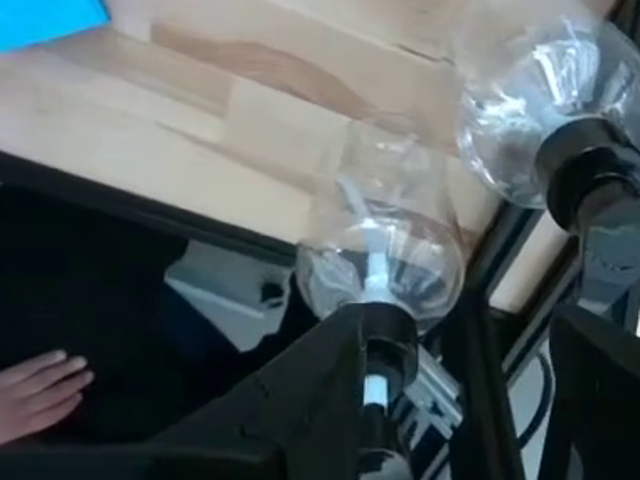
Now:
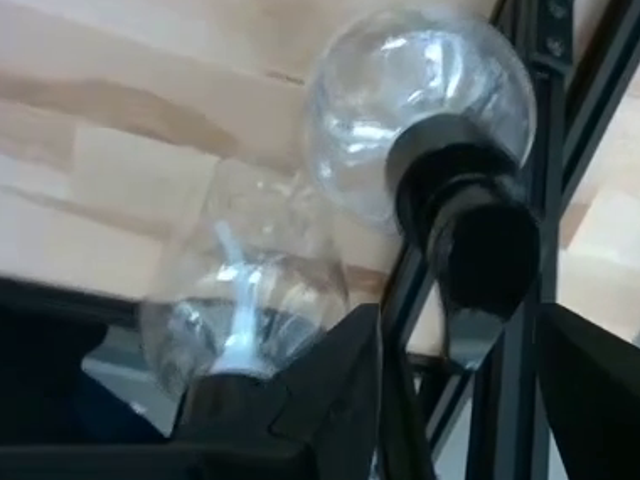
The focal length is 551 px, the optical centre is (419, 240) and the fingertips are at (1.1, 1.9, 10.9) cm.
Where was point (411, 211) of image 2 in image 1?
[558, 197]
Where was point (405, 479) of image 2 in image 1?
[484, 405]
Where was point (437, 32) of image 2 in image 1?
[578, 42]
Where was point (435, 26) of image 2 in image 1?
[577, 36]
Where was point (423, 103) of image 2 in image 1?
[570, 105]
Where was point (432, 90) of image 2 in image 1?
[577, 94]
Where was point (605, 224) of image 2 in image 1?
out of view
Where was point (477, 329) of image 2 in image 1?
[600, 291]
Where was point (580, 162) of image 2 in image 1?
out of view
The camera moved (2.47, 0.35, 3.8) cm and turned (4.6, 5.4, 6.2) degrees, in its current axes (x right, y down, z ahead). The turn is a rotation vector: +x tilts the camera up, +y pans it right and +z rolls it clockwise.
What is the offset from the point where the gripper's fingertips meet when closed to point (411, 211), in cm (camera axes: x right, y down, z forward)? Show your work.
Same point in image 1: (558, 197)
Lens distortion: small
Without the rotation = (558, 197) rotated by (-4.6, -5.4, -6.2) degrees = (501, 230)
Parallax in x = 501 - 411 = 90 px
Pixels from centre = 501 - 419 = 82 px
Depth = (focal length × move right - pixels from centre × move ahead) / parallax = (551 × 2.47 - 82 × 3.8) / 90 = (1360.97 - 311.6) / 90 = 1049.37 / 90 = 11.7 cm
Right of the camera = (x - centre x) × depth / focal length = (411 - 419) × 11.7 / 551 = -0.2 cm
Down from the camera = (y - centre y) × depth / focal length = (211 - 240) × 11.7 / 551 = -0.6 cm
Offset = (right, down, depth) - fingertips = (-0.2, -0.6, 11.7) - (1.1, 1.9, 10.9) = (-1.3, -2.5, 0.8) cm
Between the fingers? no
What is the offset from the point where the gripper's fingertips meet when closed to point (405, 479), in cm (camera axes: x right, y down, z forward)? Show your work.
Same point in image 1: (484, 405)
Lens distortion: small
Without the rotation = (484, 405) rotated by (-4.6, -5.4, -6.2) degrees = (453, 447)
Parallax in x = 453 - 405 = 48 px
Pixels from centre = 453 - 419 = 34 px
Depth = (focal length × move right - pixels from centre × move ahead) / parallax = (551 × 2.47 - 34 × 3.8) / 48 = (1360.97 - 129.2) / 48 = 1231.77 / 48 = 25.7 cm
Right of the camera = (x - centre x) × depth / focal length = (405 - 419) × 25.7 / 551 = -0.7 cm
Down from the camera = (y - centre y) × depth / focal length = (479 - 240) × 25.7 / 551 = 11.1 cm
Offset = (right, down, depth) - fingertips = (-0.7, 11.1, 25.7) - (1.1, 1.9, 10.9) = (-1.8, 9.2, 14.8) cm
Between the fingers? no
